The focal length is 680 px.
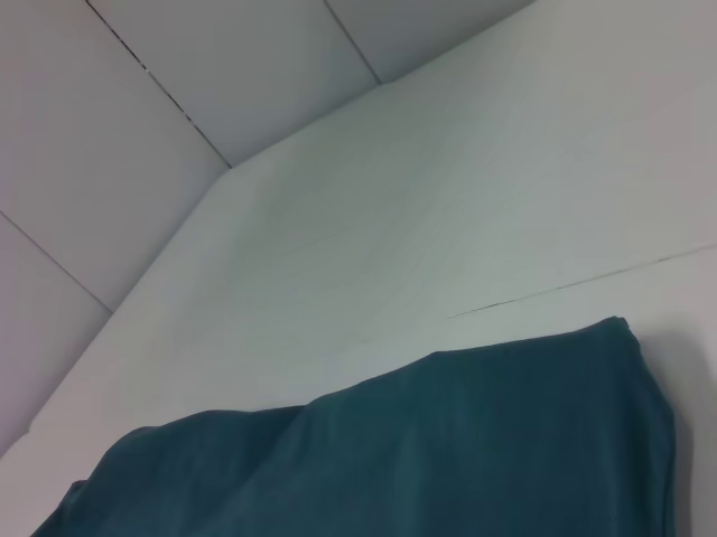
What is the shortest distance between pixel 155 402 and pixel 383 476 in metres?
0.38

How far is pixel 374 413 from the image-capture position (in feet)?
1.49

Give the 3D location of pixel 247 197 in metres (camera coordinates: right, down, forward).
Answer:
(-0.184, -0.116, 1.061)

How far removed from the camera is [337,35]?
1.01m

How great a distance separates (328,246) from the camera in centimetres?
72.2

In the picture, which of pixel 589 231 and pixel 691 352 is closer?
pixel 691 352

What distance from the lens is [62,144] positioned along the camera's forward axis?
3.444 feet

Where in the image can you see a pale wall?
[167, 88]

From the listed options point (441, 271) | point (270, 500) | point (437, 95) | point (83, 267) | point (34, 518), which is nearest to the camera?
point (270, 500)

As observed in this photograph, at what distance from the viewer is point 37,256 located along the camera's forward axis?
3.240 feet

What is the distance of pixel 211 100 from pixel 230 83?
0.06 meters

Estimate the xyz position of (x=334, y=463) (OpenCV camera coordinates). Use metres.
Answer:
(-0.020, 0.124, 0.439)

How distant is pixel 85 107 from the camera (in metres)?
1.09

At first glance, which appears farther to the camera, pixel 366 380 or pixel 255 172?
pixel 255 172

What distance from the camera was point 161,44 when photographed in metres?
1.13

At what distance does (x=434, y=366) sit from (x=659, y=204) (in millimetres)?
179

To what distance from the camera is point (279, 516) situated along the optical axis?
43.2 centimetres

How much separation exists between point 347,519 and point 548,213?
26.7cm
